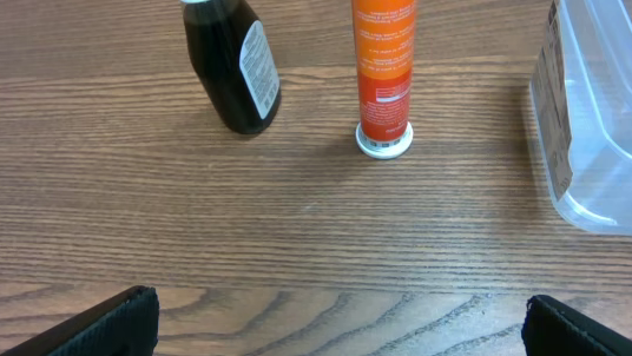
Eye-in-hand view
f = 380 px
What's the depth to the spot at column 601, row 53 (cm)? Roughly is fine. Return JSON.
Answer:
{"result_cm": 13}
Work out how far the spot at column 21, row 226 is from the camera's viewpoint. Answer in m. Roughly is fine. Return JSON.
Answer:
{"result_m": 0.24}
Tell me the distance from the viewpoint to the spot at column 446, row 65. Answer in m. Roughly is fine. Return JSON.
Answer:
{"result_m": 0.26}
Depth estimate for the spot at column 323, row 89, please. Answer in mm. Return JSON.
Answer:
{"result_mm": 264}
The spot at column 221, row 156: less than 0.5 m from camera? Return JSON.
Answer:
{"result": true}
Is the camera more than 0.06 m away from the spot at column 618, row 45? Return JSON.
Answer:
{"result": true}
